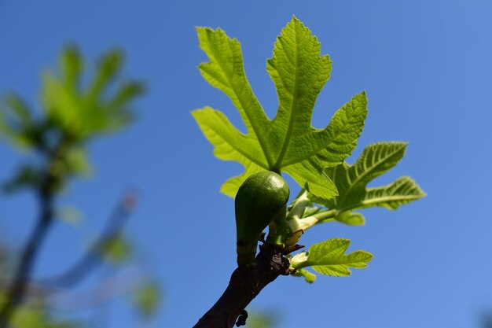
Input: I want the one farther from the camera, the small young leaf at (x=366, y=174) or the unripe fig at (x=258, y=210). Reply in plain English.
Output: It would be the small young leaf.
Input: I'm curious how long the unripe fig at (x=258, y=210) is. Reply in plain English.
Output: Looks like 2.9 centimetres.
Input: Edge to edge, how wide is the unripe fig at (x=258, y=210)? Reply in plain English.
Output: That'd be about 1.5 centimetres.
Input: For the log: distance between the unripe fig at (x=258, y=210) and the small young leaf at (x=366, y=174)? Reply in plain English.
Output: Around 6.5 centimetres, point to point.
